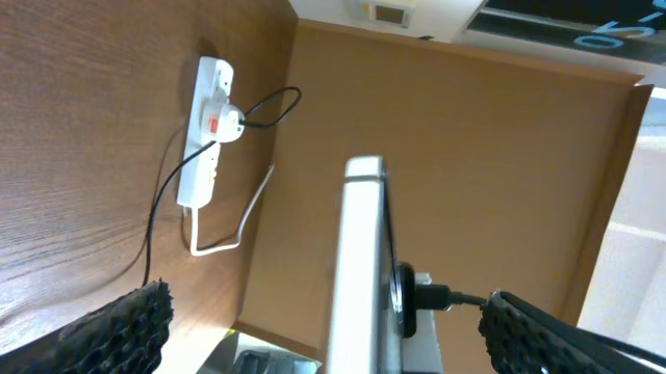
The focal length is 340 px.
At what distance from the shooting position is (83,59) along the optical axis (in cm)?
27.2

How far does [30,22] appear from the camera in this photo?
227mm

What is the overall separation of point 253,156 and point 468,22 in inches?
19.47

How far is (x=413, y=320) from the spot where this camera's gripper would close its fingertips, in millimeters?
129

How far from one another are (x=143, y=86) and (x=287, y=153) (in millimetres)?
504

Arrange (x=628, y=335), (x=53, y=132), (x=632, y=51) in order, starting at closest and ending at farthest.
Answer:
1. (x=53, y=132)
2. (x=632, y=51)
3. (x=628, y=335)

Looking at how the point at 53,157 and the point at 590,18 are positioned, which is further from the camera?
the point at 590,18

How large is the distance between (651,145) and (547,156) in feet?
5.437

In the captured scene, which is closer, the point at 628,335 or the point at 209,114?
the point at 209,114

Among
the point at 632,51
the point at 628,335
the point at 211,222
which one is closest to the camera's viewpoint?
the point at 211,222

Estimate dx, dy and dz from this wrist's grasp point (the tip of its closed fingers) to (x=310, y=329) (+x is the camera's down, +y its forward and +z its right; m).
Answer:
(0.338, 0.785, -0.059)

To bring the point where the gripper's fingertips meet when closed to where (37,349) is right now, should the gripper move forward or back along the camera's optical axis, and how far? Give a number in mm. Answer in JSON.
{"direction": "back", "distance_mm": 35}

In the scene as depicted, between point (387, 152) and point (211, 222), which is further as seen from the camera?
point (387, 152)

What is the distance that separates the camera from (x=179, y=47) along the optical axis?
1.277 ft

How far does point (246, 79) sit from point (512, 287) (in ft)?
2.424

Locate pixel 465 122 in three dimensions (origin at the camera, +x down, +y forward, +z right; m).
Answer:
(-0.150, 0.768, 0.300)

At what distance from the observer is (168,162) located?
42.2cm

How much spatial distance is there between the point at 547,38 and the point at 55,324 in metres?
0.970

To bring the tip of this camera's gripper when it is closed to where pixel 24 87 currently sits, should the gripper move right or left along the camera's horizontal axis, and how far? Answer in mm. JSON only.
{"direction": "left", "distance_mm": 215}

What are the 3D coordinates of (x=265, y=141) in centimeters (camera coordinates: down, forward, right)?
(-10.5, 77.3, -15.5)

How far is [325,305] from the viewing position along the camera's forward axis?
865mm

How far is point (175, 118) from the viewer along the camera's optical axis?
0.415 metres

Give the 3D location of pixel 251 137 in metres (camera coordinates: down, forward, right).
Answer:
(-0.101, 0.679, -0.166)

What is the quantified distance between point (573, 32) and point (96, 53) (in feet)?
2.736

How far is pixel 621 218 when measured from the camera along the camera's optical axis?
74.36 inches

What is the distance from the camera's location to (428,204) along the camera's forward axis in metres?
0.796

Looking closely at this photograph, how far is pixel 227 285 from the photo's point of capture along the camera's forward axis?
75.6 centimetres
